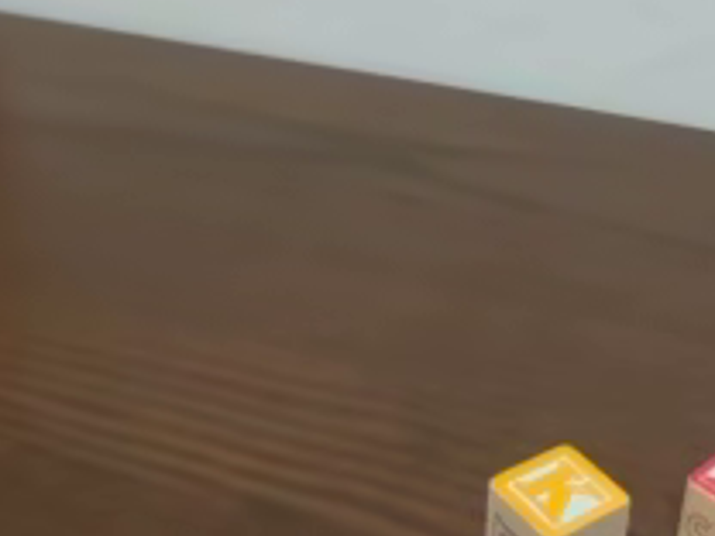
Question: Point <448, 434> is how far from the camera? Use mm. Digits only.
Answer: 381

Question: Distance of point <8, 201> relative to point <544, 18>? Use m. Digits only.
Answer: 0.288

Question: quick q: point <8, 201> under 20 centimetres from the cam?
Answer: nope

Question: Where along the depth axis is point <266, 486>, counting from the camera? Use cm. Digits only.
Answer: 36.4

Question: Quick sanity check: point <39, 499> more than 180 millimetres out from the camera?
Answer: yep

